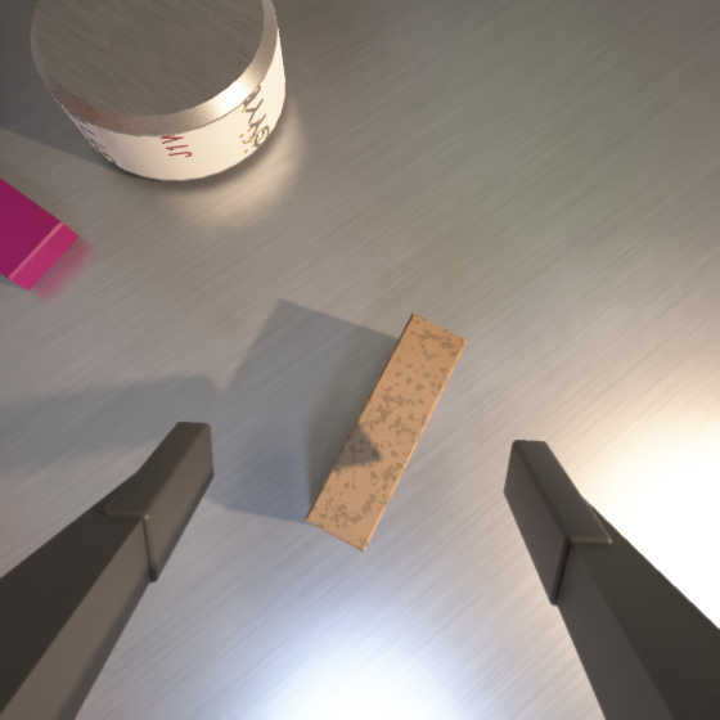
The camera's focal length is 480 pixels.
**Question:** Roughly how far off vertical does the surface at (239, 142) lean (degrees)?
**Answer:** 0°

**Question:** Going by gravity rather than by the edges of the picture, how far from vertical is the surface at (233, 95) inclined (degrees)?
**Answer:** 45°

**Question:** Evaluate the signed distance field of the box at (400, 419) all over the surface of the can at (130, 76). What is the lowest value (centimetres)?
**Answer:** 9 cm

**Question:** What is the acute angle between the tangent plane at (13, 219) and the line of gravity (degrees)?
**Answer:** 90°

